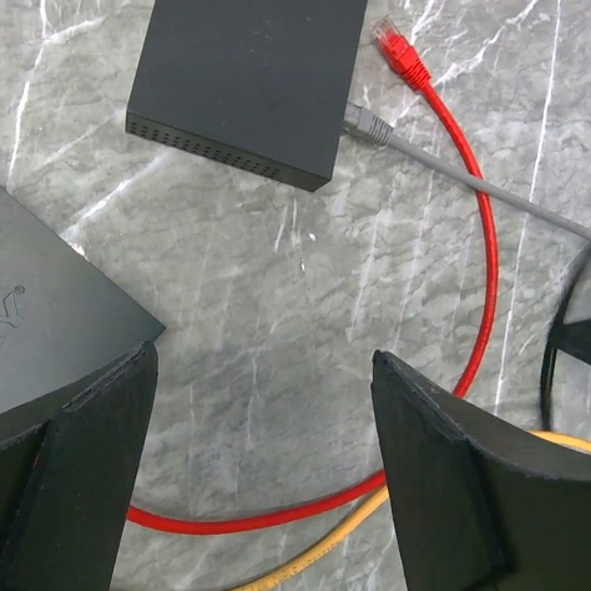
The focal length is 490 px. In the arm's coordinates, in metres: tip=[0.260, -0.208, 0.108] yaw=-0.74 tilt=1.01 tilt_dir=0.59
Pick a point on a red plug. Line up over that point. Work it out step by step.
Red plug: at (404, 61)
Spot straight below the gripper: (201, 353)
Offset right in the picture ≈ 0.106 m
Offset up in the picture ≈ 0.163 m
Picture right, in the arm's axes = (cos(yaw), sin(yaw)) = (cos(-0.74), sin(-0.74)) = (0.738, -0.674)
Picture up, in the arm's axes = (-sin(yaw), cos(yaw)) = (0.674, 0.738)
Move = offset right × picture right + offset up × picture up = 0.106 × (0.738, -0.674) + 0.163 × (0.674, 0.738) = (0.188, 0.049) m
New position = tip + move = (0.260, -0.208) + (0.188, 0.049) = (0.448, -0.159) m
Length of the move = √(0.188² + 0.049²) = 0.194 m
Already lined up (within 0.02 m)? 0.194 ≥ 0.02, so no
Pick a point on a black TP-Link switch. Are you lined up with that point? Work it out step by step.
Black TP-Link switch: at (241, 86)
Spot straight below the gripper: (201, 353)
Offset right in the picture ≈ 0.009 m
Offset up in the picture ≈ 0.123 m
Picture right, in the arm's axes = (cos(yaw), sin(yaw)) = (cos(-0.74), sin(-0.74)) = (0.738, -0.674)
Picture up, in the arm's axes = (-sin(yaw), cos(yaw)) = (0.674, 0.738)
Move = offset right × picture right + offset up × picture up = 0.009 × (0.738, -0.674) + 0.123 × (0.674, 0.738) = (0.090, 0.085) m
New position = tip + move = (0.260, -0.208) + (0.090, 0.085) = (0.350, -0.123) m
Length of the move = √(0.090² + 0.085²) = 0.124 m
Lined up (within 0.02 m)? 0.124 ≥ 0.02, so no
